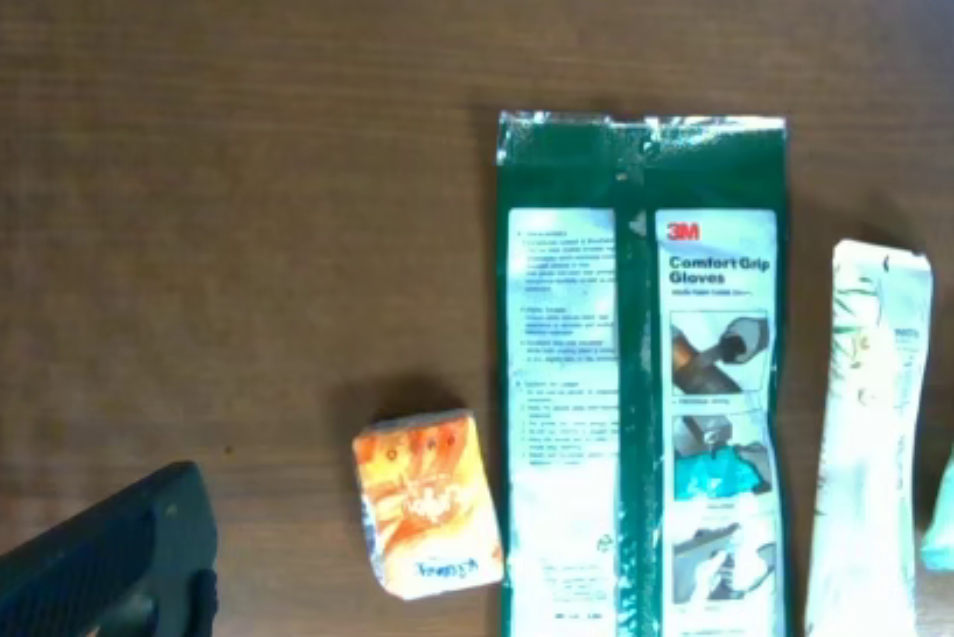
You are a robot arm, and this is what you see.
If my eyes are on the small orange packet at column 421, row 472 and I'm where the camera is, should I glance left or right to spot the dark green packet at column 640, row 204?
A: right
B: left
A: right
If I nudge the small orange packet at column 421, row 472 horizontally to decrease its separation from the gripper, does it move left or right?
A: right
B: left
A: right
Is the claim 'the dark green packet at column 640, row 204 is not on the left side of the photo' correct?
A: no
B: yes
B: yes
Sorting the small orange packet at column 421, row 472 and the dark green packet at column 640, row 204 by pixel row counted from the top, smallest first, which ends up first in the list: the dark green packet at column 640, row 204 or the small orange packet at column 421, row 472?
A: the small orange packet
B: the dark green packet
B: the dark green packet
